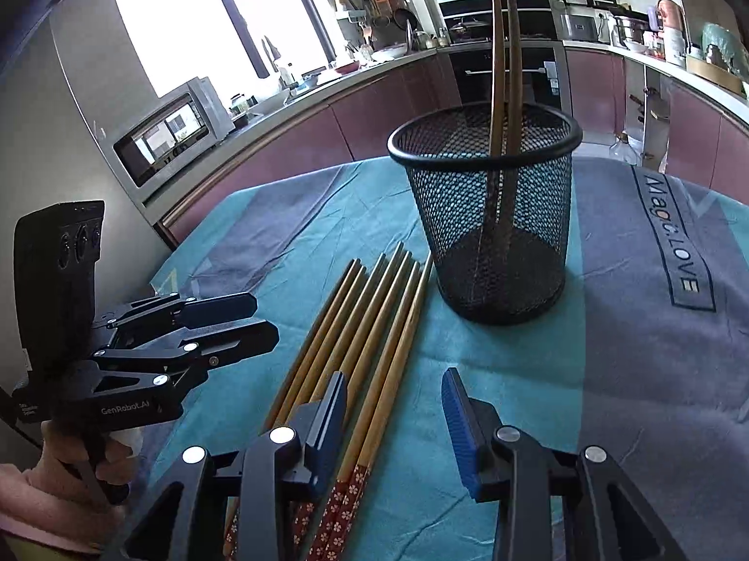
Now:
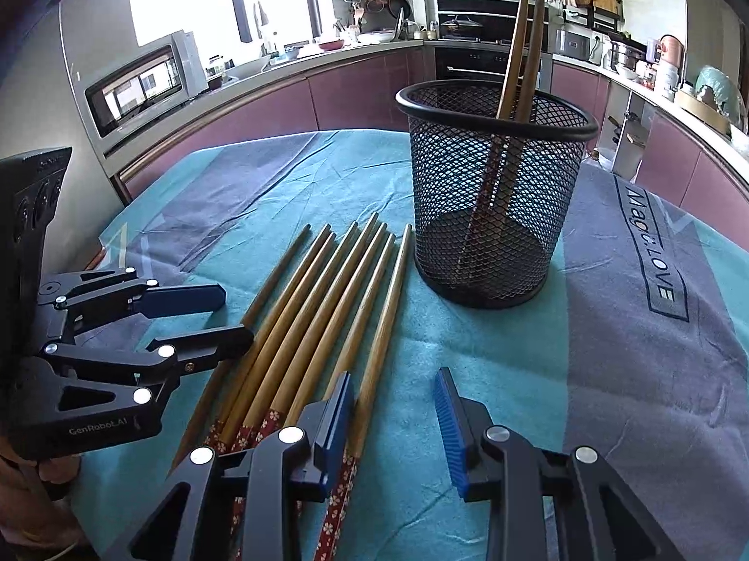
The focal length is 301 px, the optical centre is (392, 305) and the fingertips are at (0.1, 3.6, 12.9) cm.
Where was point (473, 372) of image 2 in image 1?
[490, 386]
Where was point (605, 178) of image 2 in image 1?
[623, 169]
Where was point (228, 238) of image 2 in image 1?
[271, 278]
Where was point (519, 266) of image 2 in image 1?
[531, 280]
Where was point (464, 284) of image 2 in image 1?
[480, 304]
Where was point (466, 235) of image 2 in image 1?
[477, 259]
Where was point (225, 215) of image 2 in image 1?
[267, 256]
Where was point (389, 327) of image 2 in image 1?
[407, 347]
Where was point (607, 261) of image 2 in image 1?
[627, 260]
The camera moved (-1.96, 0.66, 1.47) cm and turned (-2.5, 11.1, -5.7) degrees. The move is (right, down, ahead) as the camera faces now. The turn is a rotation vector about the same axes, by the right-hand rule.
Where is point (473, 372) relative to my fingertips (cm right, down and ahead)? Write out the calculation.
Same point in image 1: (490, 386)
Lens distortion: small
Without the rotation = (490, 386) rotated by (2.5, -11.1, 5.7) degrees = (421, 375)
Disparity in x = 421 - 473 = -52 px
Pixels from centre = 421 - 392 = 29 px
Depth = (focal length × move right - pixels from centre × move ahead) / disparity = (301 × (-1.96) - 29 × 1.47) / (-52) = (-589.96 - 42.63) / (-52) = -632.59 / (-52) = 12.2 cm
Right of the camera = (x - centre x) × depth / focal length = (473 - 392) × 12.2 / 301 = 3.3 cm
Down from the camera = (y - centre y) × depth / focal length = (372 - 305) × 12.2 / 301 = 2.7 cm
From the fingertips = (right, down, depth) - fingertips = (3.3, 2.7, 12.2) - (0.1, 3.6, 12.9) = (3.2, -0.9, -0.7) cm
If I closed now, would that point be between the fingertips? maybe
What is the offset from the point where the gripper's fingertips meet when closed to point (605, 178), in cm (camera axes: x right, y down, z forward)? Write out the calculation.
Same point in image 1: (623, 169)
Lens distortion: too large to triangulate
Depth by eye ≈ 21.3 cm
Right of the camera ≈ 20.3 cm
Down from the camera ≈ -12.1 cm
From the fingertips = (right, down, depth) - fingertips = (20.3, -12.1, 21.3) - (0.1, 3.6, 12.9) = (20.2, -15.7, 8.4) cm
If I closed now, would that point be between the fingertips? no
